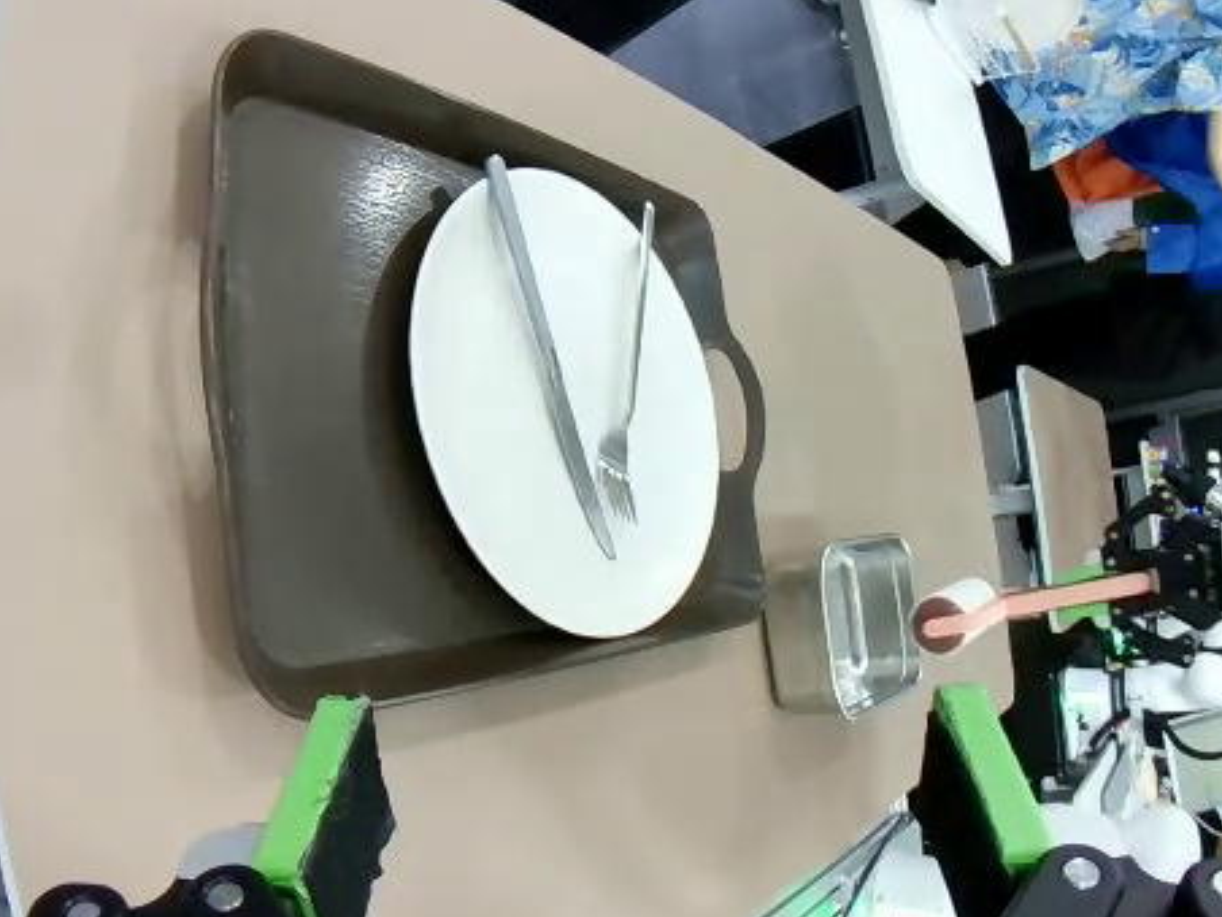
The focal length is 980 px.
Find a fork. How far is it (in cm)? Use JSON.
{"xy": [615, 450], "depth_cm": 55.4}
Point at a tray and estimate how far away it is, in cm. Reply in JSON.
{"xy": [360, 593], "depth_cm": 40.7}
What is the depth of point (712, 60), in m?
2.684
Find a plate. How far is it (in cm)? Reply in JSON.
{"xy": [493, 455], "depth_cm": 46.7}
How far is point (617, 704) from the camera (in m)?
0.535
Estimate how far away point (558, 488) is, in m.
0.506
